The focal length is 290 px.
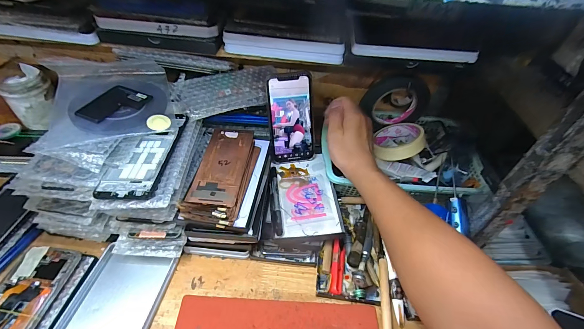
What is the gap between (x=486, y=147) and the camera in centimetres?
69.5

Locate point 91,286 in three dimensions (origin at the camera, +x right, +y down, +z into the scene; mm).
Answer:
(-266, 161, 381)

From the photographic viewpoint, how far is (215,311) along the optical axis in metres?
0.366

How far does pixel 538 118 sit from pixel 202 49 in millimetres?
453

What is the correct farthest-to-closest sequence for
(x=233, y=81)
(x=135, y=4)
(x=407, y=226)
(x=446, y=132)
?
(x=446, y=132), (x=233, y=81), (x=135, y=4), (x=407, y=226)

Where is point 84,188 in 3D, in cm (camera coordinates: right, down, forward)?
(-24.7, 2.8, 34.3)

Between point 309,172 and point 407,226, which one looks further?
point 309,172

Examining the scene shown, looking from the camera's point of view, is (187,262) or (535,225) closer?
(187,262)

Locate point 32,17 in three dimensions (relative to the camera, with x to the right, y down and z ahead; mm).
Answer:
(-352, -200, 392)

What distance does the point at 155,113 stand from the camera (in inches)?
15.71

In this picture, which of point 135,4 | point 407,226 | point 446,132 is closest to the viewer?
point 407,226

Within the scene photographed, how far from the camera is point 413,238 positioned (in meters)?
0.305

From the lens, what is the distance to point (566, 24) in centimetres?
35.1

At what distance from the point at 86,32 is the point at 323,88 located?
378mm

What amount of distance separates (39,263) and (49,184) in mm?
119

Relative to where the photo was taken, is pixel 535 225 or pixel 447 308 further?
pixel 535 225

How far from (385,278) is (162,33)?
0.460m

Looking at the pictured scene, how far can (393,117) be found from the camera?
0.567 m

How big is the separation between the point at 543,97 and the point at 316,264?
37.1 centimetres

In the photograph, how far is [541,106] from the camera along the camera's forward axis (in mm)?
363

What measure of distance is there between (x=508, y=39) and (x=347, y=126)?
267 millimetres

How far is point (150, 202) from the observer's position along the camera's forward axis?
0.334 metres

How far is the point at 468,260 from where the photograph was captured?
26.2cm
